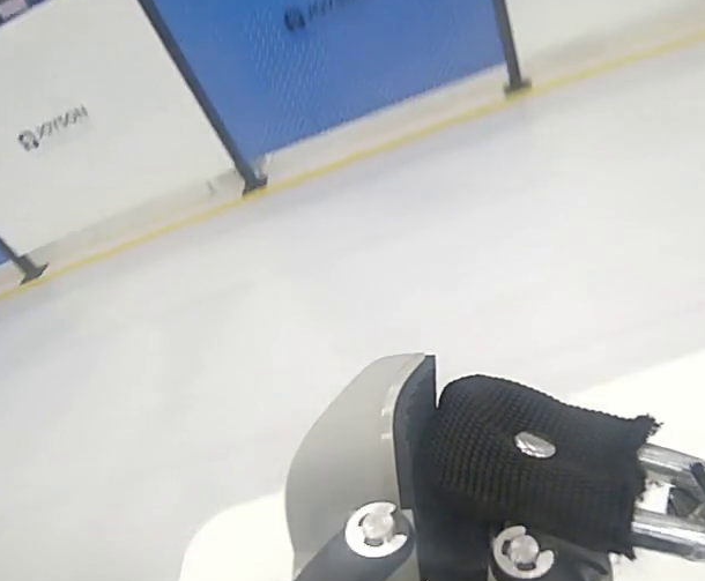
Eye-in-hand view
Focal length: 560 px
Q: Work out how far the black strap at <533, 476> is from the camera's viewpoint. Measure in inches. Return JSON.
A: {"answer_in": 3.5}
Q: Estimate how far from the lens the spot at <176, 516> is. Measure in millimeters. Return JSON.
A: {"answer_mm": 1540}
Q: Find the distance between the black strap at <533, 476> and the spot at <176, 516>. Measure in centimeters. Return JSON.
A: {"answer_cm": 165.3}
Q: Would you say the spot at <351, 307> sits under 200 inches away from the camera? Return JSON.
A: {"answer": true}
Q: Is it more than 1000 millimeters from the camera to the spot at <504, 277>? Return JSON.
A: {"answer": true}
